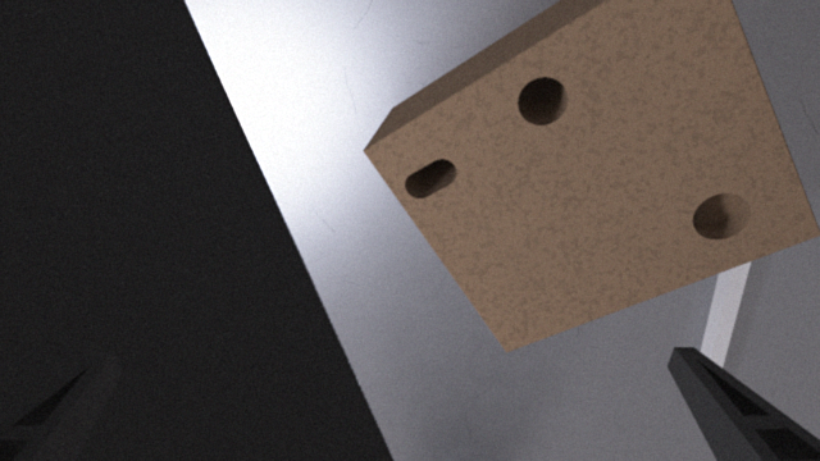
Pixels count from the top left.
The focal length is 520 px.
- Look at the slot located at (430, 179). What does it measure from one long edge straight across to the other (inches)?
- Around 0.5 inches
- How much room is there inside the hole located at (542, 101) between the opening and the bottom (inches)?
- Around 1.4 inches
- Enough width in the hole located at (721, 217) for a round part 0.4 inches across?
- Yes
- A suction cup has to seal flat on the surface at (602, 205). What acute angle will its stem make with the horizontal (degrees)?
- Around 90 deg
